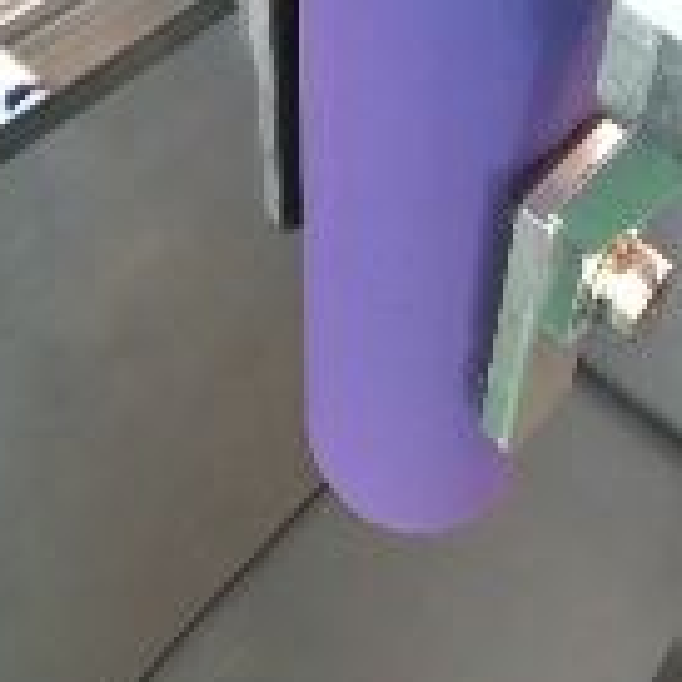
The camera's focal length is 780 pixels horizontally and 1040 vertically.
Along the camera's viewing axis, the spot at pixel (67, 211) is 415 millimetres out.
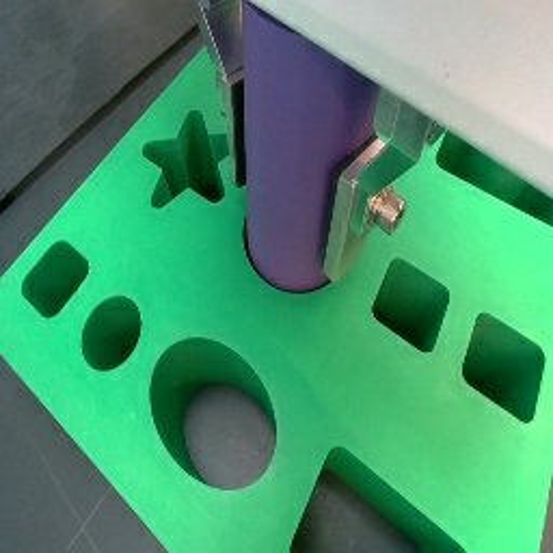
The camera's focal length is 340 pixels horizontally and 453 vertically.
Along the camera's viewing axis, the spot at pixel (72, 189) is 253 millimetres out.
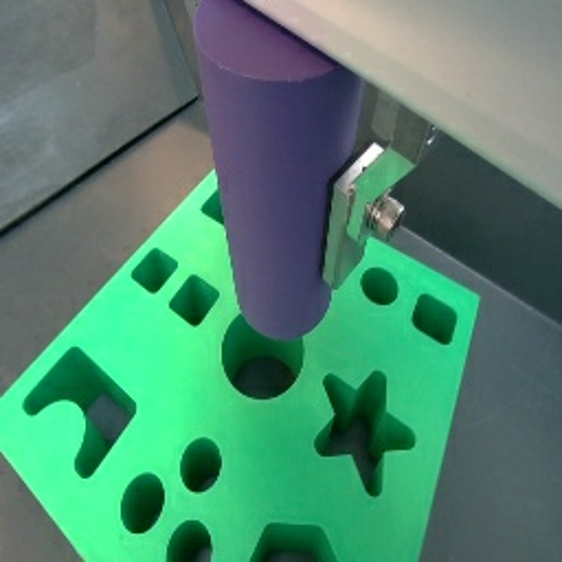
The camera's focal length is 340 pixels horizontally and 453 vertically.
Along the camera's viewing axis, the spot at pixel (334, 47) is 80 millimetres out.
